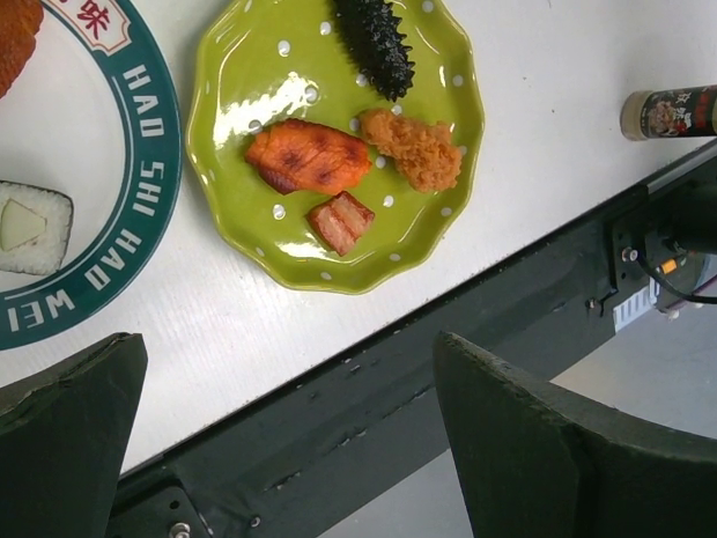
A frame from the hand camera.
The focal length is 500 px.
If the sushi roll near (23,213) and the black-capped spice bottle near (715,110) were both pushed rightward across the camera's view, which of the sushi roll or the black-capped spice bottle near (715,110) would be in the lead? the black-capped spice bottle
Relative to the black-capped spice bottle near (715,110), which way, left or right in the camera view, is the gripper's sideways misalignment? left
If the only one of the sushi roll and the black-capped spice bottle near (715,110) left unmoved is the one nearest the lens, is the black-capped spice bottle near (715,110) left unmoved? no
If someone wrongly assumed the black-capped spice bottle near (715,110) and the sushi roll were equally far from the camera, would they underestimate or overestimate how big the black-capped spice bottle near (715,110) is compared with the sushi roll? underestimate
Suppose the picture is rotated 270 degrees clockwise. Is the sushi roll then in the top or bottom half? bottom
